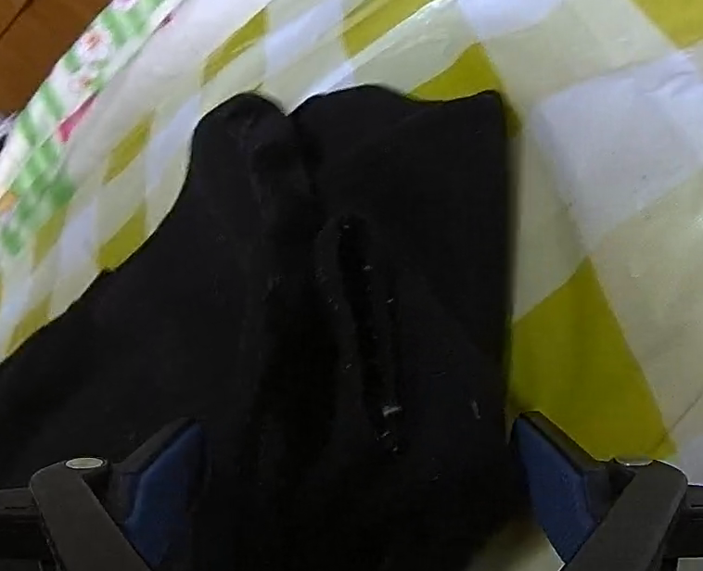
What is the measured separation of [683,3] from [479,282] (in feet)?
0.393

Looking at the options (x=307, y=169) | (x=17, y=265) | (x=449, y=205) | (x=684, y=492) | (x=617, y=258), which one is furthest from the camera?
(x=17, y=265)

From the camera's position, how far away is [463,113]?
195mm

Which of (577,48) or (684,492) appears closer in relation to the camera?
(684,492)

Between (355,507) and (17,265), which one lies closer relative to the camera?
(355,507)

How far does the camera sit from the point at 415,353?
152 mm

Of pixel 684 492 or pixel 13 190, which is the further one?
pixel 13 190

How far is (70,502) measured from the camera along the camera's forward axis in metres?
0.081

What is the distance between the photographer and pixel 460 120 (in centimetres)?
19.4

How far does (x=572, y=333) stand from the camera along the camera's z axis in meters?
0.155

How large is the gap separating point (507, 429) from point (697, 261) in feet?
0.187

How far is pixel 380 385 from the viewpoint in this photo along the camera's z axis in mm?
151

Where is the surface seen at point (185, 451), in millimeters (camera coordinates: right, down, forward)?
(-30, 30, 121)

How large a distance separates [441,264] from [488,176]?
0.033 metres

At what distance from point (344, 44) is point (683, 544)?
0.949 ft

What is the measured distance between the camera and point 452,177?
0.184 metres

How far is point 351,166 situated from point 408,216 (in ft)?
0.101

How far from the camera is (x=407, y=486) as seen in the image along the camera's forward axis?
138mm

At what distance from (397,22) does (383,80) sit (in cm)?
4.3

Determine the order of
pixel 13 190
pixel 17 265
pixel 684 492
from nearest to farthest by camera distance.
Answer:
pixel 684 492
pixel 17 265
pixel 13 190

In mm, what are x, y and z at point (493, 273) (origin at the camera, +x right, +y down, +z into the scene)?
(35, -3, 169)

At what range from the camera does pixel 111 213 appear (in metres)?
0.451

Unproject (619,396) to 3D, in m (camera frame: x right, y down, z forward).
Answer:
(0.057, 0.024, 0.139)
